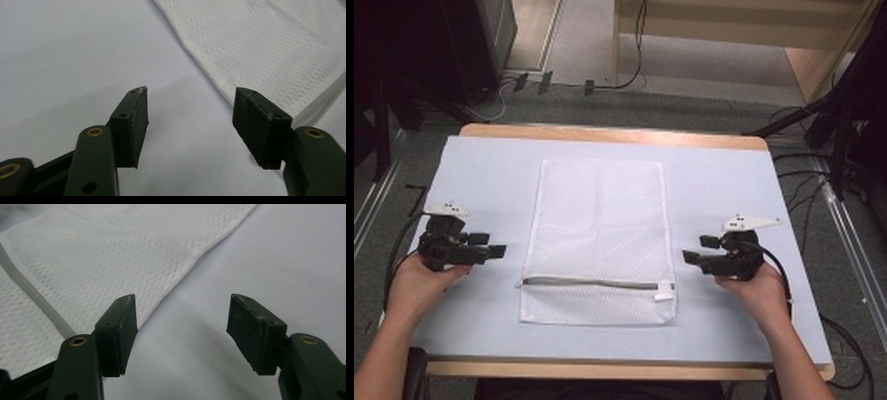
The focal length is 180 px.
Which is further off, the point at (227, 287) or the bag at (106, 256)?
bag at (106, 256)
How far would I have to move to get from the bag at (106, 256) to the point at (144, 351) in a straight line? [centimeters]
12.8
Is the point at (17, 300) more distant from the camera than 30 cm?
nope
